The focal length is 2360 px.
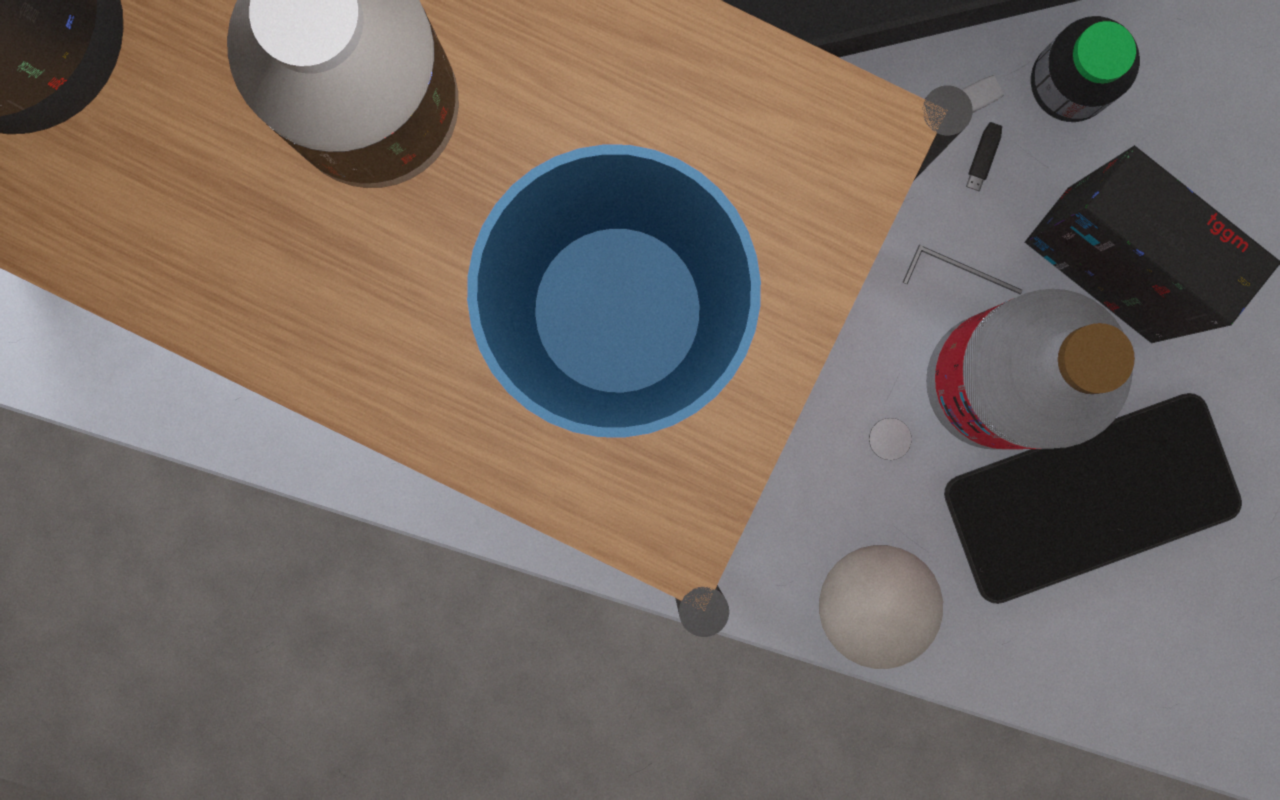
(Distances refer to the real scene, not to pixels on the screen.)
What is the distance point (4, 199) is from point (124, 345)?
501mm

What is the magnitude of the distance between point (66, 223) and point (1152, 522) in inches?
27.30

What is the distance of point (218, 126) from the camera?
815 mm

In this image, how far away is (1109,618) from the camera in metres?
1.305

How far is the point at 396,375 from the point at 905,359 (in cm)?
54.8

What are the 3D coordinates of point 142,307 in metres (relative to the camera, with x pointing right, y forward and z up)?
(-0.171, 0.813, 0.032)

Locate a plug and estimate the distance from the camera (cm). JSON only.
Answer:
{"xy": [984, 156], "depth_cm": 130.5}

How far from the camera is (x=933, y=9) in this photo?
1311 mm

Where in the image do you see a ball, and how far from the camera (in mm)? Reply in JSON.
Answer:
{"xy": [881, 606], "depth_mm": 1239}

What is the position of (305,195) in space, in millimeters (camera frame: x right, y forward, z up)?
(-115, 814, 71)

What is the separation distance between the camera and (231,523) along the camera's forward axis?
203.6 centimetres

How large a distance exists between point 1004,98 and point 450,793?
95.1cm

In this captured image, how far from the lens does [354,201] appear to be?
2.672 ft

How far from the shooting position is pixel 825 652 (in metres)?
1.305

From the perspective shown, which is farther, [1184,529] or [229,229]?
[1184,529]

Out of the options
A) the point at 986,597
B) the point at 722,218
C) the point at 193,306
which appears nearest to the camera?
the point at 722,218

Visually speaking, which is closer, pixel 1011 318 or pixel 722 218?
pixel 722 218

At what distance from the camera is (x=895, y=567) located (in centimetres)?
124.9

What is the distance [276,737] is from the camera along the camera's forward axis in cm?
203.1
